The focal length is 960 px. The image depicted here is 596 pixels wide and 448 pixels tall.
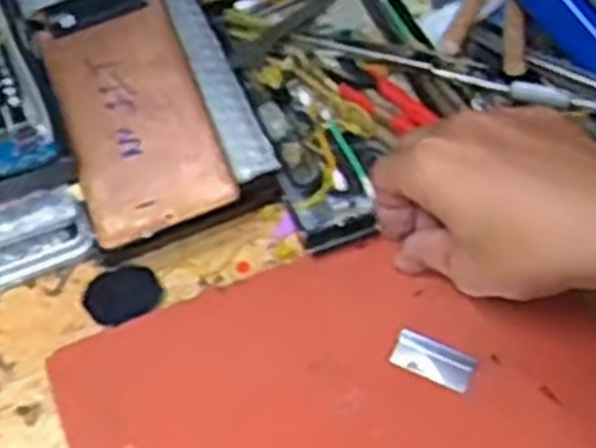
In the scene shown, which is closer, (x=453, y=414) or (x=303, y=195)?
(x=453, y=414)

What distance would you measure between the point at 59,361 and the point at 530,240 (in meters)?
0.231

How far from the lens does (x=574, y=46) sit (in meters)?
0.520

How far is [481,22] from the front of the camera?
544mm

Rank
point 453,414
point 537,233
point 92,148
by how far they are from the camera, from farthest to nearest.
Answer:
point 92,148
point 453,414
point 537,233

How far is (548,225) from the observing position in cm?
38.3

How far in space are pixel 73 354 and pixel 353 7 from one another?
0.260 m

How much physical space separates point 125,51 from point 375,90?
137 mm

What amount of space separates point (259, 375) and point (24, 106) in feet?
0.593

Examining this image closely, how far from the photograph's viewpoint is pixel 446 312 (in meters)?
0.467

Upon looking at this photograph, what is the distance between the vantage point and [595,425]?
1.433ft

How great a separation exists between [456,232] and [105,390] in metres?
0.181

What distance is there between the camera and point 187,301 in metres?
0.480

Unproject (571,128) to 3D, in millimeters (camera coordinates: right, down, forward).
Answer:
(119, -41, 413)

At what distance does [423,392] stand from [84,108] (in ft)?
0.737

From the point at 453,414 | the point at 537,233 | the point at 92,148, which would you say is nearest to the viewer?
the point at 537,233

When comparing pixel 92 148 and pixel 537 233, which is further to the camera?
pixel 92 148

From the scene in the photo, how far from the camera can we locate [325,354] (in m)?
0.461

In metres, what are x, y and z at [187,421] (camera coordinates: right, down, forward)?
(-0.051, 0.091, 0.445)

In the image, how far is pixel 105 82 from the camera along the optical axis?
50.3 centimetres

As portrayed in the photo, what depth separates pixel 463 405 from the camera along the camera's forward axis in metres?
0.443

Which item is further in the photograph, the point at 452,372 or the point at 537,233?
the point at 452,372

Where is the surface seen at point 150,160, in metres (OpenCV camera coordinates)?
(-0.074, -0.032, 0.480)
